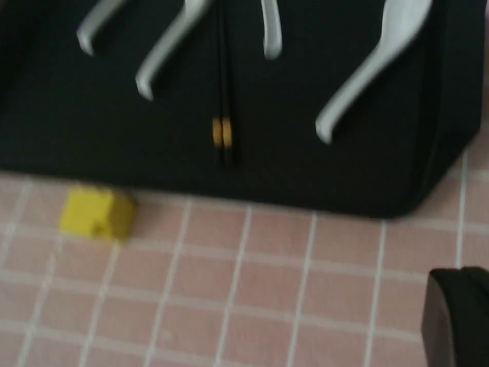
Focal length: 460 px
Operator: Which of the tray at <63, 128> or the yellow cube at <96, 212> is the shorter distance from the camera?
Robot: yellow cube
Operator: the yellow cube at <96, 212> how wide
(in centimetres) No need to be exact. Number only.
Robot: 5
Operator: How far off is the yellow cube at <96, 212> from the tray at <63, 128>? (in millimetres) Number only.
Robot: 111
